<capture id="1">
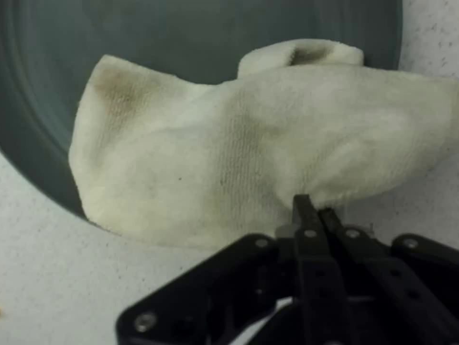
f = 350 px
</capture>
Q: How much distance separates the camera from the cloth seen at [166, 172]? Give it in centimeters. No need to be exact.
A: about 18cm
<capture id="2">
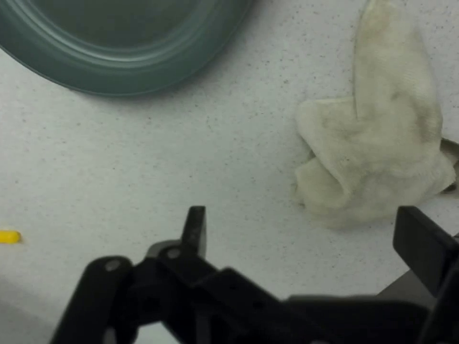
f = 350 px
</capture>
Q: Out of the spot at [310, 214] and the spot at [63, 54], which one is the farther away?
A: the spot at [310, 214]
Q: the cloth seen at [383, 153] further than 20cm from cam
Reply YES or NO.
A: YES
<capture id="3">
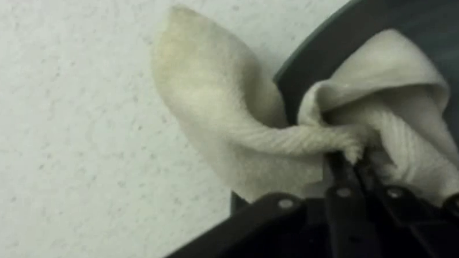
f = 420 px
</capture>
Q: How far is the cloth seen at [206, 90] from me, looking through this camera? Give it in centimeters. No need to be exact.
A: about 17cm
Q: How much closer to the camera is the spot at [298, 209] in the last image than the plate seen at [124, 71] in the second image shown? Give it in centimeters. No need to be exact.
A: 19cm
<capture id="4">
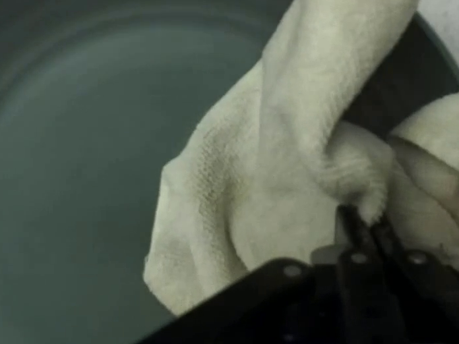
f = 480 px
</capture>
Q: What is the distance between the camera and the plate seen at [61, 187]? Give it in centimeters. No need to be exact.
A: about 21cm
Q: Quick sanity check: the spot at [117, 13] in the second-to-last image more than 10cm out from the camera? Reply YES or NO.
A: YES
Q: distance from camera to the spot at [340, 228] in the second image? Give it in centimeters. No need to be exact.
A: about 39cm
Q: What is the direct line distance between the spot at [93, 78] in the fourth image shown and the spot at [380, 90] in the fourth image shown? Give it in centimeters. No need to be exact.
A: about 12cm
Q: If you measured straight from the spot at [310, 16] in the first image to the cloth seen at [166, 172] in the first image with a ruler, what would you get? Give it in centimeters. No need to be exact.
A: about 13cm
